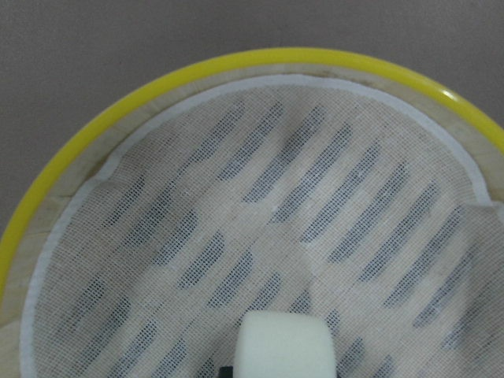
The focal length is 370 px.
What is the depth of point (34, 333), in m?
0.15
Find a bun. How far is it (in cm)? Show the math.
Position in the image: (283, 342)
Opposite edges: (237, 344), (331, 344)
Size in pixels = 331 - 237 = 94 px
Real size ≈ 3.0 cm
Depth = focal length × real size / size in pixels = 370 × 3.0 / 94 = 11.8 cm
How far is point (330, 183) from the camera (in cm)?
16.7
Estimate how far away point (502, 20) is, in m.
0.19
